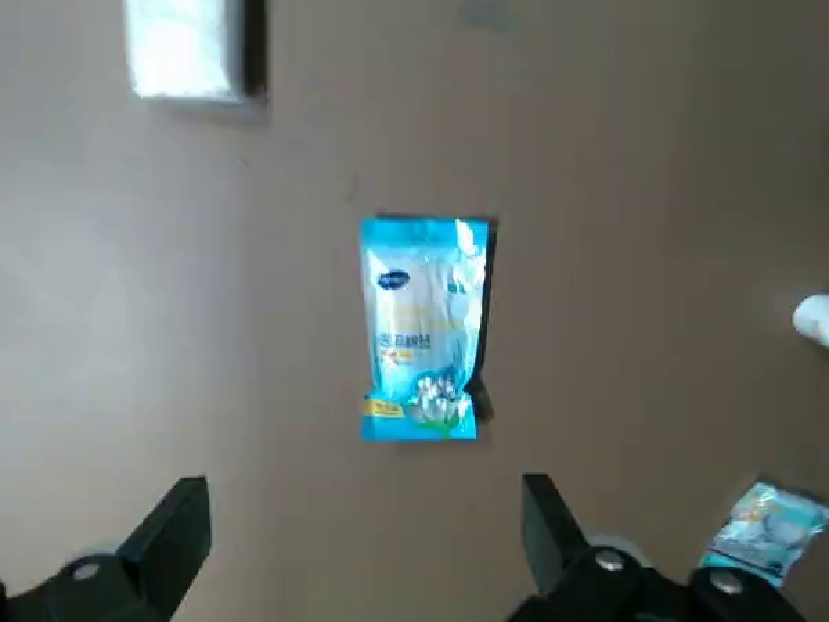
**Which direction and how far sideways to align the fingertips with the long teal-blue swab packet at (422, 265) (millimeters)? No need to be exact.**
25 millimetres to the right

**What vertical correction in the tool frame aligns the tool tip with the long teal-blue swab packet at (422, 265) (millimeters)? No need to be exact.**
46 millimetres up

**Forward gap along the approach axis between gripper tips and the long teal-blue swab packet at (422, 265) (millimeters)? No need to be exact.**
251 millimetres

